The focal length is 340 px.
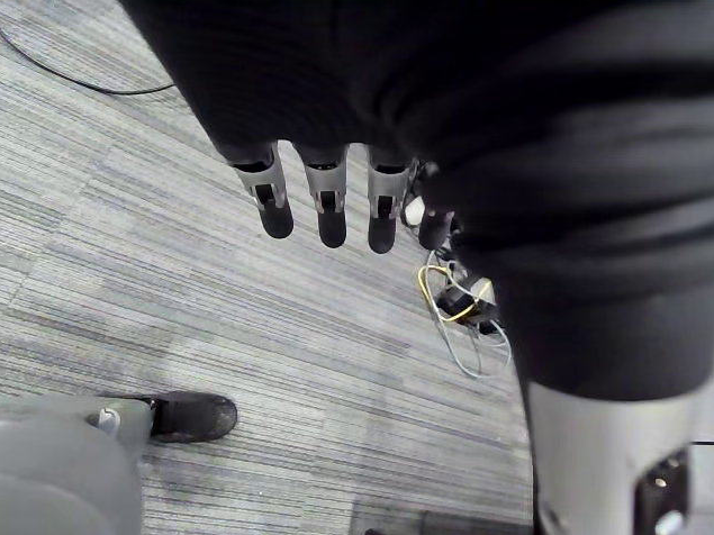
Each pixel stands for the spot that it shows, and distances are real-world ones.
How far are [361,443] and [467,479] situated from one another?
0.869 ft

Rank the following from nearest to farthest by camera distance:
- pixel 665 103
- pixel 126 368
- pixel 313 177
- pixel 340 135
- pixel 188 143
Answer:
1. pixel 665 103
2. pixel 340 135
3. pixel 313 177
4. pixel 126 368
5. pixel 188 143

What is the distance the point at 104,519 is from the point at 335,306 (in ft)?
1.80

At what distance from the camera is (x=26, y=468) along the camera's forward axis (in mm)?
128

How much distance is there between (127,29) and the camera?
2.203ft

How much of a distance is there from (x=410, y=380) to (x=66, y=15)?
943 millimetres

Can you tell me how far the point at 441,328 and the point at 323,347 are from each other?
30.8 cm

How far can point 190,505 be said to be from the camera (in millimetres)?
458

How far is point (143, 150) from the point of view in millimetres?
608

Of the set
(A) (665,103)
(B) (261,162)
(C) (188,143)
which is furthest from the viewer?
(C) (188,143)

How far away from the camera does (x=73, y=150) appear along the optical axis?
55.4 cm

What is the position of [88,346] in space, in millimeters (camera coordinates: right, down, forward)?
(-372, 111, 473)

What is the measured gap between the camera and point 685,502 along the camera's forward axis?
0.188 ft

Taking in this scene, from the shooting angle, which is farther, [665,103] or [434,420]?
[434,420]

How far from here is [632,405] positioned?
0.152 ft

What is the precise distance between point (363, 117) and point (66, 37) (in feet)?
2.71

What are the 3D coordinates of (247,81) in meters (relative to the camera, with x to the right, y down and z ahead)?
(-0.023, -0.038, 0.072)

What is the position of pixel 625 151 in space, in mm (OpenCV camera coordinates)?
(32, -14, 41)

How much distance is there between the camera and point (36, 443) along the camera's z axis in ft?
0.48

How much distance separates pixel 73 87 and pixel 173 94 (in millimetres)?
153

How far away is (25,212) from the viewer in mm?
494

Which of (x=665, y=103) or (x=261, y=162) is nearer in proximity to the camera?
(x=665, y=103)

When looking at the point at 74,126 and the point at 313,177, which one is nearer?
the point at 313,177
